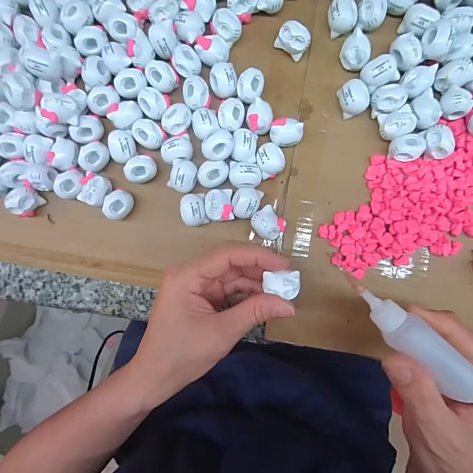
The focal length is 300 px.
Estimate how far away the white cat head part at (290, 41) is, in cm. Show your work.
Opposite edges: (303, 24), (284, 51)
Actual size ~ 2.6 cm
Size in pixels = sqrt((303 - 284)**2 + (51 - 24)**2) = 33 px
Distance = focal length * actual size / size in pixels = 300 * 2.6 / 33 = 23.6 cm
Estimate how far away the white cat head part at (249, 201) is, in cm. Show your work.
Opposite edges: (247, 186), (247, 219)
Actual size ~ 2.6 cm
Size in pixels = 219 - 186 = 33 px
Distance = focal length * actual size / size in pixels = 300 * 2.6 / 33 = 23.6 cm
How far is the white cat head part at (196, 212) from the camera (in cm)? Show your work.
Opposite edges: (194, 193), (194, 226)
Actual size ~ 2.7 cm
Size in pixels = 226 - 193 = 33 px
Distance = focal length * actual size / size in pixels = 300 * 2.7 / 33 = 24.5 cm
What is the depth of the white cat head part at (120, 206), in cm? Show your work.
Opposite edges: (102, 204), (134, 204)
Actual size ~ 2.6 cm
Size in pixels = 134 - 102 = 32 px
Distance = focal length * actual size / size in pixels = 300 * 2.6 / 32 = 24.4 cm
